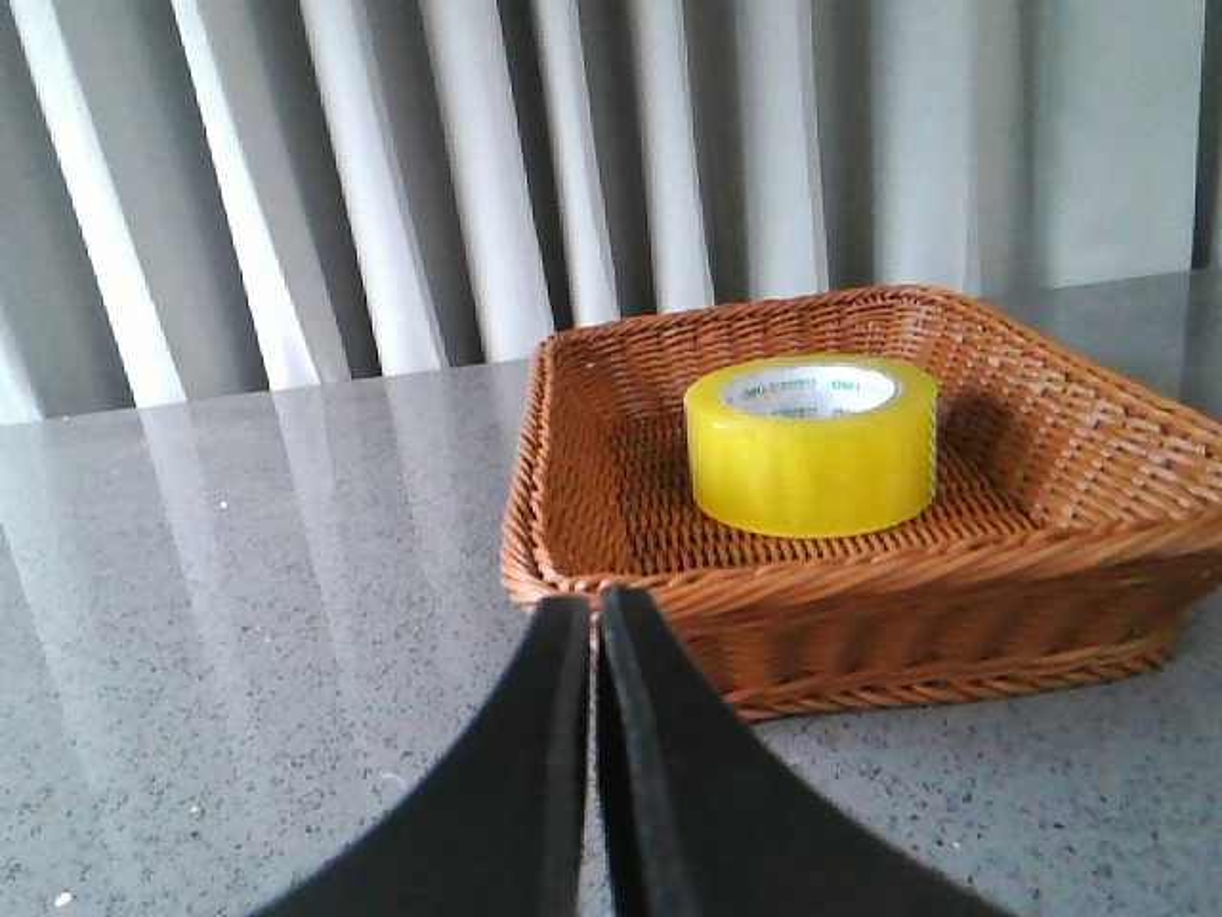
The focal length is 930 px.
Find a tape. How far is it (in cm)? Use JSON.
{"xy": [808, 447], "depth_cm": 38.2}
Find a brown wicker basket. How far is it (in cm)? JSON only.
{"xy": [1054, 564], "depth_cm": 26.2}
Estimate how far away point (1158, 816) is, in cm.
25.5
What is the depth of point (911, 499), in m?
0.40
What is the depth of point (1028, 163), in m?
0.76
